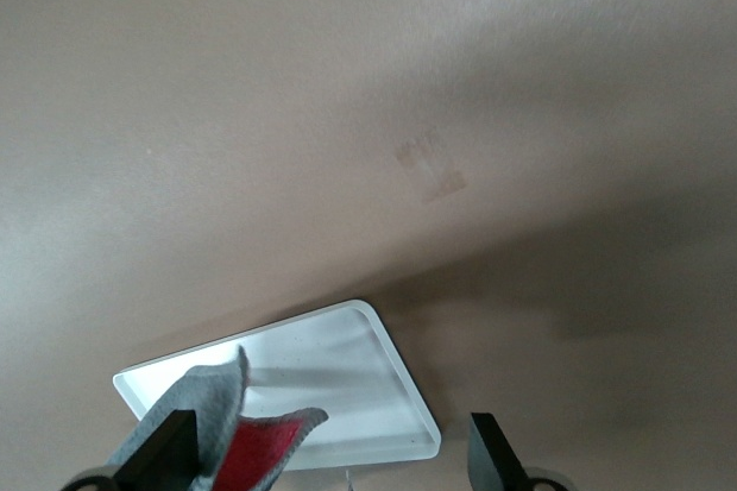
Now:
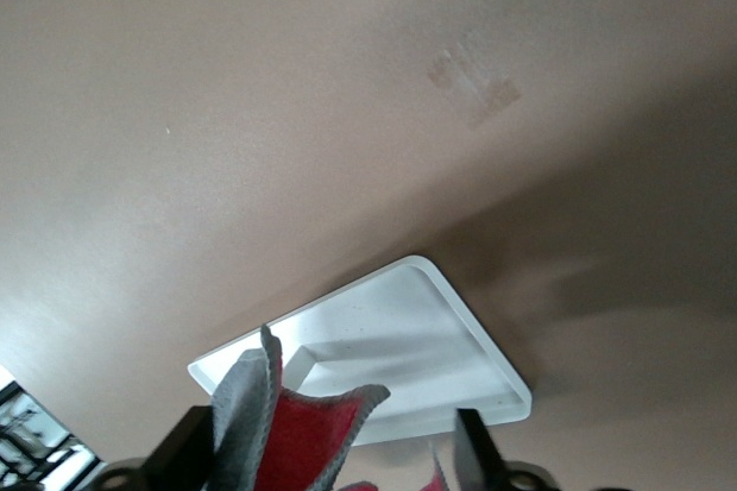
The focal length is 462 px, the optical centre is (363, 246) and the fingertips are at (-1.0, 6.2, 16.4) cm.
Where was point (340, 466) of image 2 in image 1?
[274, 480]
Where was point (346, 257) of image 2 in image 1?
[296, 292]
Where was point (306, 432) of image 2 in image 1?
[240, 448]
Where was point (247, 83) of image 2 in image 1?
[236, 127]
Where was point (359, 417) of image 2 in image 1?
[300, 435]
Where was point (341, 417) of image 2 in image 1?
[282, 435]
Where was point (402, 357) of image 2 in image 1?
[331, 389]
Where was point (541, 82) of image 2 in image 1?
[483, 178]
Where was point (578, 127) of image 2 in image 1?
[506, 218]
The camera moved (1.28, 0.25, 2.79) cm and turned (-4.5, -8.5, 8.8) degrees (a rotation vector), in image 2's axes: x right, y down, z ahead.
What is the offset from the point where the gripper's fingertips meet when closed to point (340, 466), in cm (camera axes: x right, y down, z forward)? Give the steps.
Same point in image 1: (274, 480)
Lens distortion: small
With the camera's turn undone = (274, 480) rotated by (4.5, 8.5, -8.8) degrees = (377, 439)
Disparity in x = 377 − 340 = 37 px
Pixels from centre = 377 − 363 = 14 px
Depth = (focal length × move right − pixels from centre × move ahead) / disparity = (462 × 1.28 − 14 × 2.79) / 37 = (591.36 − 39.06) / 37 = 552.3 / 37 = 14.9 cm
Right of the camera = (x − centre x) × depth / focal length = (340 − 363) × 14.9 / 462 = -0.7 cm
Down from the camera = (y − centre y) × depth / focal length = (466 − 246) × 14.9 / 462 = 7.1 cm
From the fingertips = (right, down, depth) − fingertips = (-0.7, 7.1, 14.9) − (-1.0, 6.2, 16.4) = (0.3, 0.9, -1.5) cm
Between the fingers? yes
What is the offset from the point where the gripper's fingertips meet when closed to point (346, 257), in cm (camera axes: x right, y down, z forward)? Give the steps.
Same point in image 1: (296, 292)
Lens distortion: small
With the camera's turn undone = (296, 292) rotated by (4.5, 8.5, -8.8) degrees = (370, 260)
Disparity in x = 370 − 346 = 24 px
Pixels from centre = 370 − 363 = 7 px
Depth = (focal length × move right − pixels from centre × move ahead) / disparity = (462 × 1.28 − 7 × 2.79) / 24 = (591.36 − 19.53) / 24 = 571.83 / 24 = 23.8 cm
Right of the camera = (x − centre x) × depth / focal length = (346 − 363) × 23.8 / 462 = -0.9 cm
Down from the camera = (y − centre y) × depth / focal length = (257 − 246) × 23.8 / 462 = 0.6 cm
From the fingertips = (right, down, depth) − fingertips = (-0.9, 0.6, 23.8) − (-1.0, 6.2, 16.4) = (0.1, -5.6, 7.4) cm
Between the fingers? no
